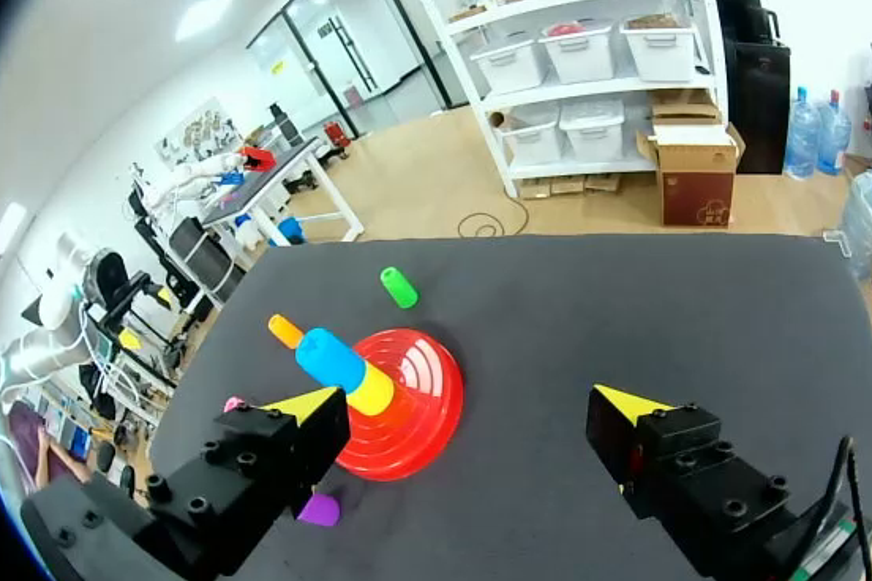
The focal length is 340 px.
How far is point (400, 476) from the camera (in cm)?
26.4
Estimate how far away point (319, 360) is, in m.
0.242
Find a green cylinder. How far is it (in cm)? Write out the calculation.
Location: (400, 289)
Edges: (384, 269), (413, 305)
Apparent size = sqrt((413 - 384)^2 + (305 - 269)^2) = 46 px
Real size ≈ 5.8 cm
Depth = focal length * real size / apparent size = 340 * 5.8 / 46 = 42.9 cm
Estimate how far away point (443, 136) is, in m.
2.934
